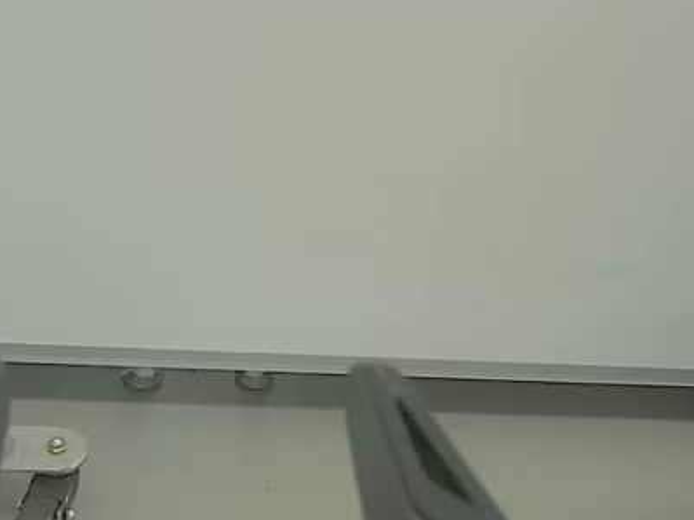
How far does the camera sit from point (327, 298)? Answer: Roughly 28.7 in.
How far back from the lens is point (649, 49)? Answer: Roughly 26.6 in.
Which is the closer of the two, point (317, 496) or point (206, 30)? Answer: Point (206, 30).
